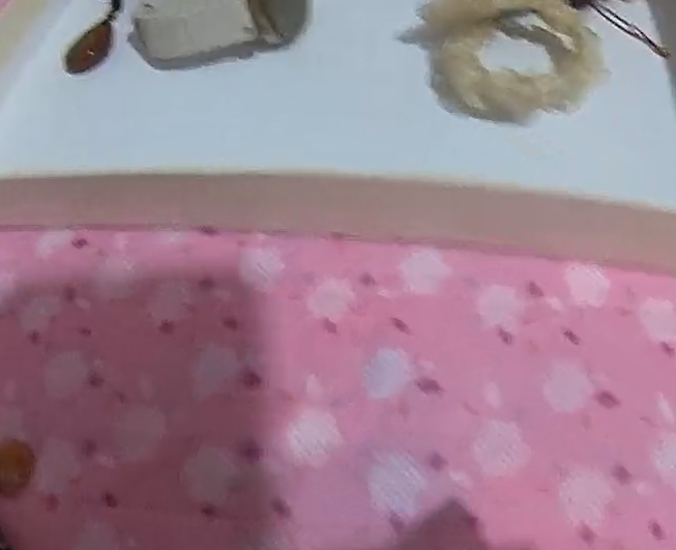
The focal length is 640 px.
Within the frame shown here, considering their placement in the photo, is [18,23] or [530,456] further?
[18,23]

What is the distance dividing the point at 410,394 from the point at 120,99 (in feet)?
0.606

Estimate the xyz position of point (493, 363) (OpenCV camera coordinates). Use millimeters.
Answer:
(46, 25, 182)

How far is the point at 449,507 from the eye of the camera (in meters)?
0.161

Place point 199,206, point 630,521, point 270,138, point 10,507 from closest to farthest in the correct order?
point 630,521, point 10,507, point 199,206, point 270,138

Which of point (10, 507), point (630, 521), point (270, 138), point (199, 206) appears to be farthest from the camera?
point (270, 138)

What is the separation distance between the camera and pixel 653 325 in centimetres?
18.3

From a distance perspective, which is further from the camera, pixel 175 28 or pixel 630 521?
pixel 175 28

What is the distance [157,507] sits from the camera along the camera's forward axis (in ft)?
0.553

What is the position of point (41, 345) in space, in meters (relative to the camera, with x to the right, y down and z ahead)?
(-0.103, 0.021, 0.204)

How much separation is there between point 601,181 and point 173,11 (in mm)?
181

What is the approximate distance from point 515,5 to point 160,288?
0.573ft

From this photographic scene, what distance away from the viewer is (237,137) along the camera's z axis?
0.242 metres

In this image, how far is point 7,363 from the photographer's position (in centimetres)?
20.2

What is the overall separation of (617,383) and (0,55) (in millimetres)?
308

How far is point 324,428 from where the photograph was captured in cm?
17.7

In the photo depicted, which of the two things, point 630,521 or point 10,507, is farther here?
point 10,507

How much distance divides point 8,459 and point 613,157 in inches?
9.25

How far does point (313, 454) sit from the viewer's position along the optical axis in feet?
0.568

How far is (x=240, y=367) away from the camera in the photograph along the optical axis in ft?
0.624

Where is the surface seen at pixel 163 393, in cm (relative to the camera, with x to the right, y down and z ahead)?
(-5.4, 3.5, 18.8)

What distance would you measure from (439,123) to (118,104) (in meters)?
0.138

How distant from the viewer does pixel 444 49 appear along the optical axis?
0.241m
